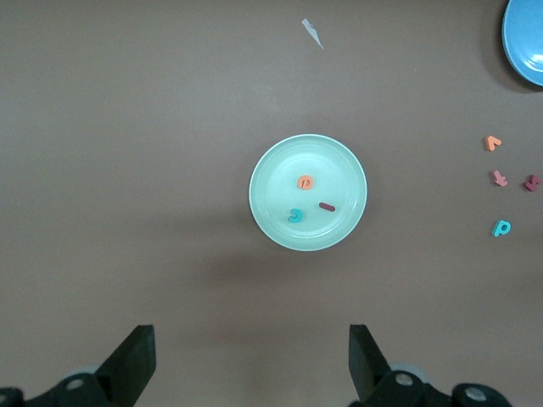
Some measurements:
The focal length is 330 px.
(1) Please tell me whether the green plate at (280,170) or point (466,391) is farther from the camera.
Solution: green plate at (280,170)
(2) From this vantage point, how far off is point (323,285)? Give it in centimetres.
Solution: 60.4
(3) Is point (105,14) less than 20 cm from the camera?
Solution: no
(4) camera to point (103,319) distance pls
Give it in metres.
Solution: 0.595
